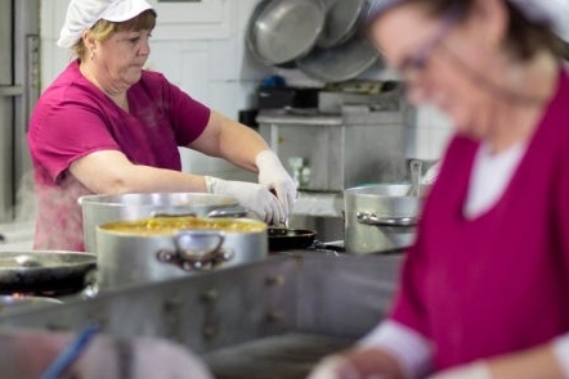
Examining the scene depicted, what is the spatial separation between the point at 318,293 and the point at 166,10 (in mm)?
3933

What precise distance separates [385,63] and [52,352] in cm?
512

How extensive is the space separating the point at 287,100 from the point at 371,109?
46 centimetres

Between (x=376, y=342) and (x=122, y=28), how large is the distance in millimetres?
2383

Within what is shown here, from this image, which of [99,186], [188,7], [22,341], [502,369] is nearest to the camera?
[502,369]

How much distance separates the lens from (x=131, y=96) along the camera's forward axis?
4.72 m

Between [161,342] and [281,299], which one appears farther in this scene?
[281,299]

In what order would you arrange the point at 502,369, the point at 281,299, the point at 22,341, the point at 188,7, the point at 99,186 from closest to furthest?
1. the point at 502,369
2. the point at 22,341
3. the point at 281,299
4. the point at 99,186
5. the point at 188,7

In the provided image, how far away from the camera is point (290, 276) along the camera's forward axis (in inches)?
125

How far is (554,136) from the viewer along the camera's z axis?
204 cm

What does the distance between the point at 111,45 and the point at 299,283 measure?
155 centimetres

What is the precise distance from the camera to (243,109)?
24.4ft

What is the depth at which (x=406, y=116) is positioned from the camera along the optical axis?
7174mm

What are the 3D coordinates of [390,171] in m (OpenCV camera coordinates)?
(0.48, -0.08, 7.09)

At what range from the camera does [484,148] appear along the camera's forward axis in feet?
7.24

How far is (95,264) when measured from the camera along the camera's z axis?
141 inches

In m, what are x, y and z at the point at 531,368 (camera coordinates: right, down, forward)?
(0.30, 0.22, 1.91)

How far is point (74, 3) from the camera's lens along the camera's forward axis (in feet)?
15.0

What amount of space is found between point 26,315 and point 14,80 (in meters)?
4.07

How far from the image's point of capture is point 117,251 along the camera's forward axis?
10.7 feet

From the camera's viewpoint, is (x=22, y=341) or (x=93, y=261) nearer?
(x=22, y=341)

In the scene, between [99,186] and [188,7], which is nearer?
[99,186]

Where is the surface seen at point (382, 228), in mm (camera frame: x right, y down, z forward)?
(273, 107, 4364)
